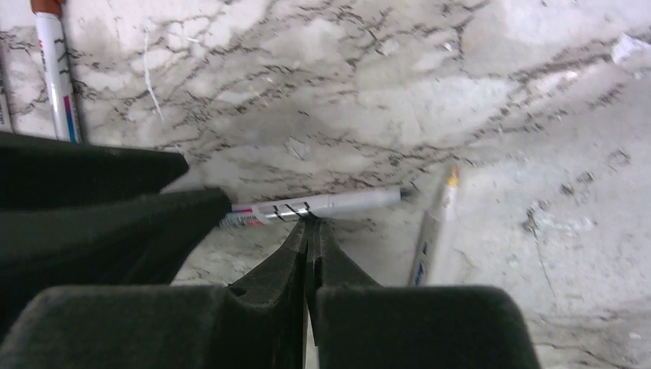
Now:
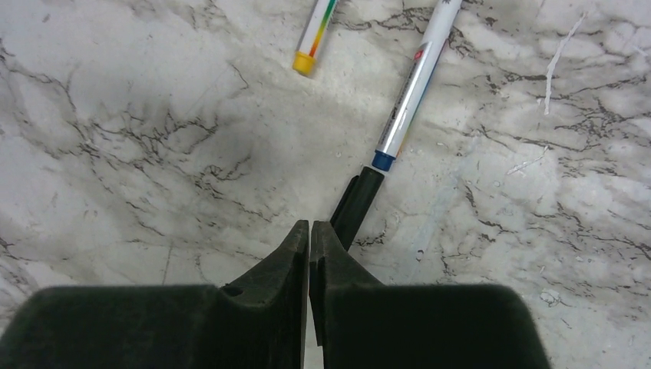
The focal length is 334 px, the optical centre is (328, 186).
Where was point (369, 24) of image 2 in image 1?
[32, 104]
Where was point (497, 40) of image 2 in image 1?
[106, 77]
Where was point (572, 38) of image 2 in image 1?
[148, 52]
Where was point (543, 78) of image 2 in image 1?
[148, 92]
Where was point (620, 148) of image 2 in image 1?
[220, 124]
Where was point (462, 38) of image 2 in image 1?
[86, 87]
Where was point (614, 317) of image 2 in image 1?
hidden
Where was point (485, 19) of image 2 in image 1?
[92, 65]
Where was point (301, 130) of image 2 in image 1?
hidden
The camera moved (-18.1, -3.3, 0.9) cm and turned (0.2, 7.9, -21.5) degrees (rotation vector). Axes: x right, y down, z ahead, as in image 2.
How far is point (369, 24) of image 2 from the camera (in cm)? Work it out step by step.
Same point in image 1: (32, 104)
Lens distortion: small
Corrected for the turn = (32, 104) rotated by (-0.2, -7.9, 21.5) degrees = (1, -32)
Shift in x = 1 - 369 = -368 px
Pixels from centre = 1 - 328 = -327 px
Depth = (focal length × move right - pixels from centre × move ahead) / shift = (334 × (-18.1) - (-327) × 0.9) / (-368) = (-6045.4 - (-294.3)) / (-368) = -5751.1 / (-368) = 15.6 cm
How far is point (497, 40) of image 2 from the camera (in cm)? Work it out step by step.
Same point in image 1: (106, 77)
Lens distortion: small
Corrected for the turn = (106, 77) rotated by (-0.2, -7.9, 21.5) degrees = (98, -22)
Shift in x = 98 - 497 = -399 px
Pixels from centre = 98 - 328 = -230 px
Depth = (focal length × move right - pixels from centre × move ahead) / shift = (334 × (-18.1) - (-230) × 0.9) / (-399) = (-6045.4 - (-207)) / (-399) = -5838.4 / (-399) = 14.6 cm
